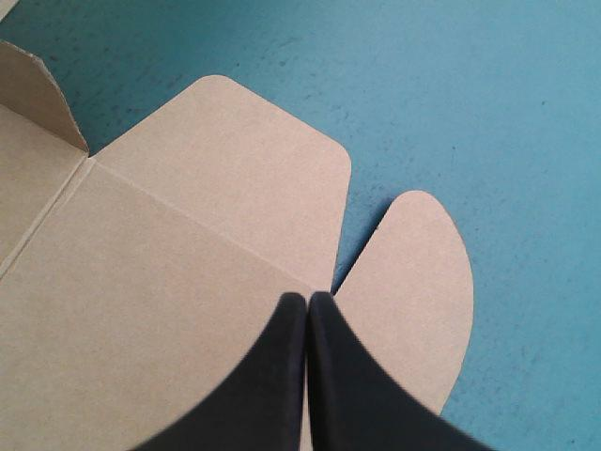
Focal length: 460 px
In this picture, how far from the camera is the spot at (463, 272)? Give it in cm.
33.3
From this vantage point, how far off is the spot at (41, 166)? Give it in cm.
29.6
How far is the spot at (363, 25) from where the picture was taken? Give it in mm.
353
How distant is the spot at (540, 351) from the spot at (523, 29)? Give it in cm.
24.9
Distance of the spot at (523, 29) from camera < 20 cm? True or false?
False
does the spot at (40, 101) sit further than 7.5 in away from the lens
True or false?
True
